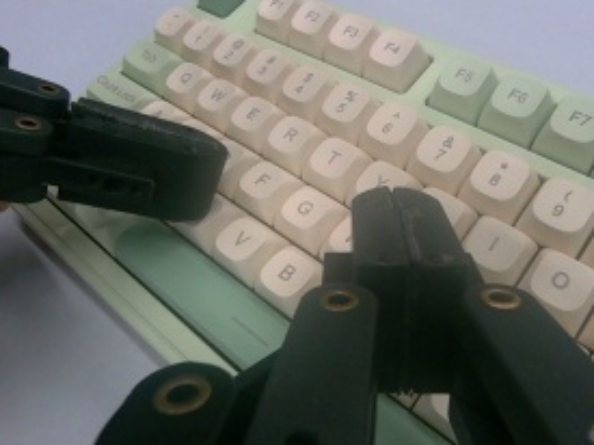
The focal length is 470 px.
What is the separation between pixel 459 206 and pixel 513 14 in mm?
140

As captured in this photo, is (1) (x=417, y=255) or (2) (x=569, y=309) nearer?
(1) (x=417, y=255)

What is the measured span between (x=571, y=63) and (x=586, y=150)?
0.292 ft

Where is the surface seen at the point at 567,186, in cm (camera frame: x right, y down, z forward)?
(7.2, -1.0, 11.8)

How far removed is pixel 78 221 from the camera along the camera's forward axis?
167 millimetres

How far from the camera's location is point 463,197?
0.13 metres

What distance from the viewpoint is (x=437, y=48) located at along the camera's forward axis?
166mm

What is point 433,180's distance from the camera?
136 millimetres

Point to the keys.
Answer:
(446, 214)

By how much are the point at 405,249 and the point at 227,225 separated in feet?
0.24

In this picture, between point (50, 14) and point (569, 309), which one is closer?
point (569, 309)

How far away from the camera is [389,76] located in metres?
0.16

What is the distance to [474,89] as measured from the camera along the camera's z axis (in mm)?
141

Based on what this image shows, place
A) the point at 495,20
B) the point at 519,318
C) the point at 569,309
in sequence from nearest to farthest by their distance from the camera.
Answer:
1. the point at 519,318
2. the point at 569,309
3. the point at 495,20

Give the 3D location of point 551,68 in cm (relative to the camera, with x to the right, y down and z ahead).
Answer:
(10.9, -6.6, 18.9)

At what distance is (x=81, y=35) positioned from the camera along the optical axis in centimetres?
28.3

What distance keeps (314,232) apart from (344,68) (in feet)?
0.23

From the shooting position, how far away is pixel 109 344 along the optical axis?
16.8cm
